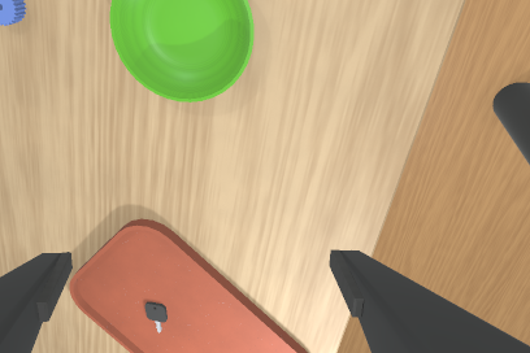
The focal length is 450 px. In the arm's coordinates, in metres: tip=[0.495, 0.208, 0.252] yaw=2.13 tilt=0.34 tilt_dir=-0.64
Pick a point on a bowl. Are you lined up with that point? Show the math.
Bowl: at (182, 25)
Going straight down, the gripper lands at: (311, 29)
Error right in the image ≈ -0.108 m
Error up in the image ≈ -0.003 m
Image right, in the arm's axes = (cos(yaw), sin(yaw)) = (cos(2.13), sin(2.13)) = (-0.531, 0.848)
Image up, in the arm's axes = (-sin(yaw), cos(yaw)) = (-0.848, -0.531)
Move = error right · image right + error up · image up = -0.108 · (-0.531, 0.848) + (-0.003) · (-0.848, -0.531) = (0.060, -0.090) m
Target = tip + move = (0.495, 0.208) + (0.060, -0.090) = (0.555, 0.118) m
Length of the move = √(0.060² + (-0.090)²) = 0.108 m
Lined up (within 0.02 m)? 0.108 ≥ 0.02, so no
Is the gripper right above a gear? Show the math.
Gear: at (5, 5)
Going straight down, the gripper lands at: (311, 29)
Error right in the image ≈ -0.279 m
Error up in the image ≈ 0.005 m
Image right, in the arm's axes = (cos(yaw), sin(yaw)) = (cos(2.13), sin(2.13)) = (-0.531, 0.848)
Image up, in the arm's axes = (-sin(yaw), cos(yaw)) = (-0.848, -0.531)
Move = error right · image right + error up · image up = -0.279 · (-0.531, 0.848) + 0.005 · (-0.848, -0.531) = (0.144, -0.239) m
Target = tip + move = (0.495, 0.208) + (0.144, -0.239) = (0.639, -0.031) m
Length of the move = √(0.144² + (-0.239)²) = 0.279 m
Lined up (within 0.02 m)? 0.279 ≥ 0.02, so no
